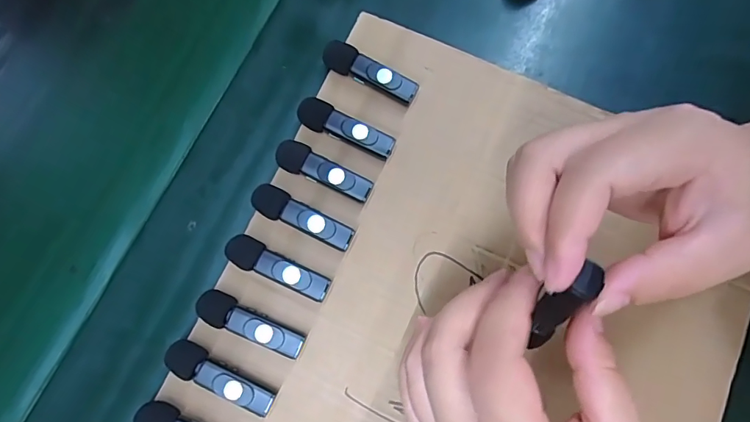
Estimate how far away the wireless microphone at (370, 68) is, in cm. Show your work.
Opposite edges: (323, 50), (416, 92)
Physical size across the view ≈ 6.7 cm
Apparent size = √((416 - 323)² + (92 - 50)²) = 102 px
Focal length ≈ 470 px
Distance = focal length × physical size / apparent size = 470 × 6.7 / 102 = 30.9 cm
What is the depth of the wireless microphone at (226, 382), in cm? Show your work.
Opposite edges: (166, 350), (272, 404)
Physical size across the view ≈ 6.8 cm
Apparent size = √((272 - 166)² + (404 - 350)²) = 119 px
Distance = focal length × physical size / apparent size = 470 × 6.8 / 119 = 26.9 cm
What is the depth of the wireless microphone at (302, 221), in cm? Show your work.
Opposite edges: (252, 193), (350, 242)
Physical size across the view ≈ 6.7 cm
Apparent size = √((350 - 252)² + (242 - 193)²) = 110 px
Distance = focal length × physical size / apparent size = 470 × 6.7 / 110 = 28.6 cm
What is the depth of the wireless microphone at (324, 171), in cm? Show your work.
Opposite edges: (276, 150), (371, 190)
Physical size across the view ≈ 6.5 cm
Apparent size = √((371 - 276)² + (190 - 150)²) = 103 px
Distance = focal length × physical size / apparent size = 470 × 6.5 / 103 = 29.7 cm
